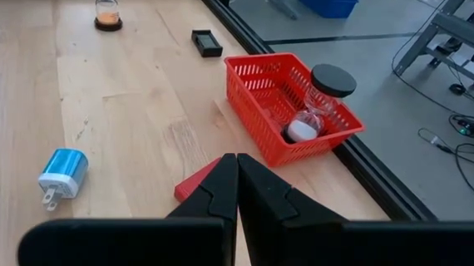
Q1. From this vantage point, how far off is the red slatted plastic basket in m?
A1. I'd say 0.389 m.

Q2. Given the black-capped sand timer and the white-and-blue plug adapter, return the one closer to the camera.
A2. The closer one is the white-and-blue plug adapter.

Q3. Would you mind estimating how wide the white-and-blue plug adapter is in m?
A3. 0.034 m, roughly.

